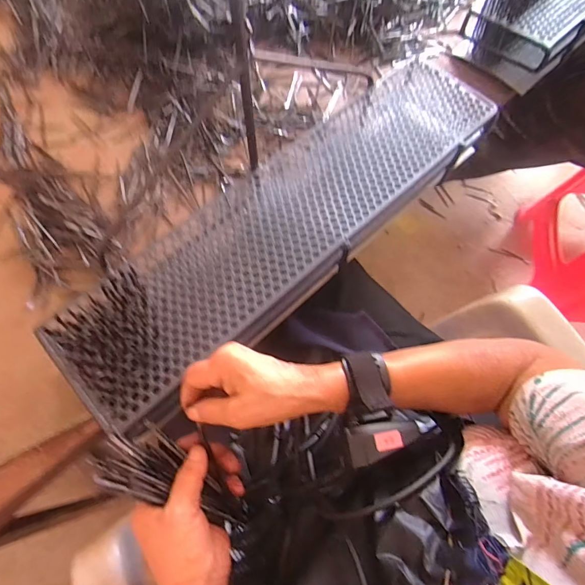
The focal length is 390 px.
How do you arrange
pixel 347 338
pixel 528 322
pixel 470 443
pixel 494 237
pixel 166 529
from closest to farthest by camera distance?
pixel 166 529 < pixel 470 443 < pixel 528 322 < pixel 347 338 < pixel 494 237

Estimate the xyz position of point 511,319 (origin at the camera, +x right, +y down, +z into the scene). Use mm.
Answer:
(249, 31, 450)

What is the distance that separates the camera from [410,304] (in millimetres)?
1141

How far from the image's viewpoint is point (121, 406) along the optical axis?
0.357 m

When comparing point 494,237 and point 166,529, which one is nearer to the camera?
point 166,529

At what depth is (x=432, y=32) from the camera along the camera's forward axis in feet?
2.384

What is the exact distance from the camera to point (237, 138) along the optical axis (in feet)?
1.916

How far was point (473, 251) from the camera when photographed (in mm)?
1192

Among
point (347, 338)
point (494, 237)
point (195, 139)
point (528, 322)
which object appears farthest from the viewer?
point (494, 237)

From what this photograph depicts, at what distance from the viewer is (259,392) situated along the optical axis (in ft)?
0.966

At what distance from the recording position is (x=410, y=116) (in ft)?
1.740

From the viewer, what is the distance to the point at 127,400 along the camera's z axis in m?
0.359

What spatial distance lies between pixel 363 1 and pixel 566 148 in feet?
1.526

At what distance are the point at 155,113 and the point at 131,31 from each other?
6.67 inches

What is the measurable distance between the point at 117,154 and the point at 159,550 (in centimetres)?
51.3

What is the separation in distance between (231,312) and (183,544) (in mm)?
202

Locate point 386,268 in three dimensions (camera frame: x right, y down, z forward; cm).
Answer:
(28.9, -7.4, 121.1)

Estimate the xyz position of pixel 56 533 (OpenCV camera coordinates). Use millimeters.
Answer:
(-518, 528, 847)

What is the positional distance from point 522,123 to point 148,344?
0.865m

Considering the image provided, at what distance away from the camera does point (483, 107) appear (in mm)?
535

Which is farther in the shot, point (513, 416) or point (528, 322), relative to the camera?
point (528, 322)

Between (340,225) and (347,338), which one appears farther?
(347,338)

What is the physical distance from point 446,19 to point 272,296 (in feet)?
2.242
